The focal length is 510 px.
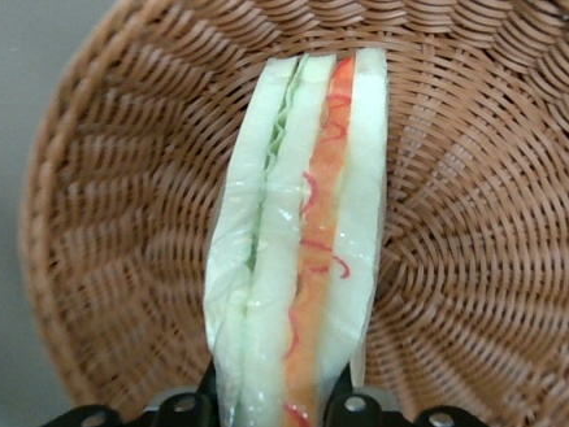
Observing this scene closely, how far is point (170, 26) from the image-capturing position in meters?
0.196

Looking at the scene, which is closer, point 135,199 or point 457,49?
point 457,49

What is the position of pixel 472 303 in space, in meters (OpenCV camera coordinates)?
(0.091, 0.043, 0.237)

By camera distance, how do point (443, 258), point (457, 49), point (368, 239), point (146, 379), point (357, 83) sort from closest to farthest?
point (368, 239) < point (357, 83) < point (457, 49) < point (443, 258) < point (146, 379)

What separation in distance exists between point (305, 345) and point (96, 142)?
0.453 feet

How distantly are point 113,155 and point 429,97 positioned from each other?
5.64 inches

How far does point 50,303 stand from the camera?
0.233m

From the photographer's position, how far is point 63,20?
254 mm

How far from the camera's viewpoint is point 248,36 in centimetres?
21.6

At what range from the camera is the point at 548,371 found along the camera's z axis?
236mm

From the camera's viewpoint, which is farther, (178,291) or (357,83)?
(178,291)

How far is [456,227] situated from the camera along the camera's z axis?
23.0cm

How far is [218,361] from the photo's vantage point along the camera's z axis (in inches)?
5.42

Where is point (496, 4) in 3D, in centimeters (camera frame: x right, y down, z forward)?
(7.9, -7.7, 17.9)

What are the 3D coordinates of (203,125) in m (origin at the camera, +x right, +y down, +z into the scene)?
(-0.038, -0.042, 0.240)

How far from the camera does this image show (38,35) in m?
0.259

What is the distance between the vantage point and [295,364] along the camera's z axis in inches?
5.28

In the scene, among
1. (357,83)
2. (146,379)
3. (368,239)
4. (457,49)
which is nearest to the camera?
(368,239)

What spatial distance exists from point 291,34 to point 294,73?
5.4 centimetres

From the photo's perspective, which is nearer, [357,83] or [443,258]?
[357,83]

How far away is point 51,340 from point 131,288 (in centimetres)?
4.2

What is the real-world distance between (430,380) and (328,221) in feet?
0.487

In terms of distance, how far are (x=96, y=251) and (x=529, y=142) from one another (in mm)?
204
